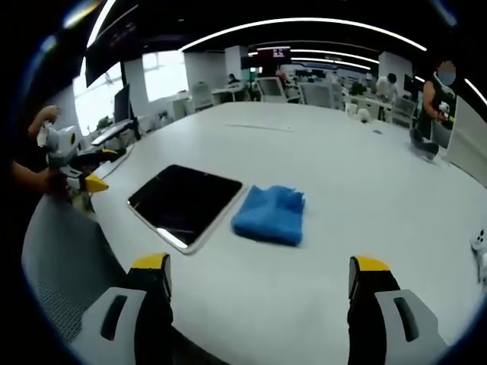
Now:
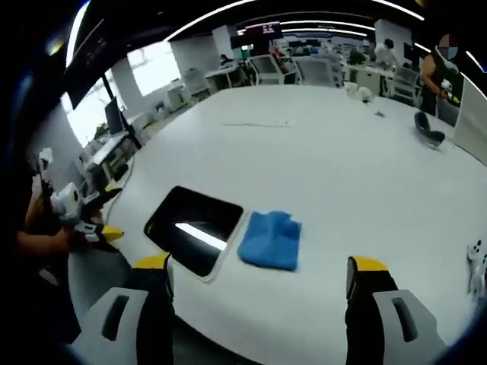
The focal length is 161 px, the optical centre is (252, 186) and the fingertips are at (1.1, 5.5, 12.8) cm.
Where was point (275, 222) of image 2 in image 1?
[276, 194]
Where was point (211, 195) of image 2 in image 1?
[209, 172]
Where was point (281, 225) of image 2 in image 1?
[284, 198]
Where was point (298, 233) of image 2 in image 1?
[302, 208]
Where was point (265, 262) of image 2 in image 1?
[265, 231]
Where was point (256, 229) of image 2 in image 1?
[254, 201]
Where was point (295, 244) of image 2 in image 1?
[299, 218]
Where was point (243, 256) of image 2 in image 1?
[239, 224]
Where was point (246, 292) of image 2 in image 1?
[238, 268]
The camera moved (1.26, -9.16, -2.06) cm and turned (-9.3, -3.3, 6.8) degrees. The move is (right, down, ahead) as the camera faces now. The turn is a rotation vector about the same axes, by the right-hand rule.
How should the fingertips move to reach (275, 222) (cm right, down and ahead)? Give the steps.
Match in image 1: (276, 194)
Lens distortion: small
Corrected for the turn = (276, 194) rotated by (9.3, 3.3, -6.8) degrees = (285, 164)
Parallax in y = 164 − 222 = -58 px
Pixels from centre = 164 − 186 = -22 px
Depth = (focal length × move down − pixels from centre × move ahead) ÷ parallax = (161 × (-9.16) − (-22) × (-2.06)) ÷ (-58) = (-1474.76 − 45.32) ÷ (-58) = -1520.08 ÷ (-58) = 26.2 cm
Right of the camera = (x − centre x) × depth ÷ focal length = (275 − 252) × 26.2 ÷ 161 = 3.7 cm
Down from the camera = (y − centre y) × depth ÷ focal length = (222 − 186) × 26.2 ÷ 161 = 5.9 cm
From the fingertips = (right, down, depth) − fingertips = (3.7, 5.9, 26.2) − (1.1, 5.5, 12.8) = (2.6, 0.4, 13.4) cm
Between the fingers? no
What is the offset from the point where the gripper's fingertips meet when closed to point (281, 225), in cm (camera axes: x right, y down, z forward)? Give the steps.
Match in image 1: (284, 198)
Lens distortion: small
Corrected for the turn = (284, 198) rotated by (9.3, 3.3, -6.8) degrees = (294, 167)
Parallax in y = 167 − 225 = -58 px
Pixels from centre = 167 − 186 = -19 px
Depth = (focal length × move down − pixels from centre × move ahead) ÷ parallax = (161 × (-9.16) − (-19) × (-2.06)) ÷ (-58) = (-1474.76 − 39.14) ÷ (-58) = -1513.9 ÷ (-58) = 26.1 cm
Right of the camera ≈ 4.9 cm
Down from the camera ≈ 6.5 cm
From the fingertips = (right, down, depth) − fingertips = (4.9, 6.5, 26.1) − (1.1, 5.5, 12.8) = (3.8, 1.0, 13.3) cm
Between the fingers? no
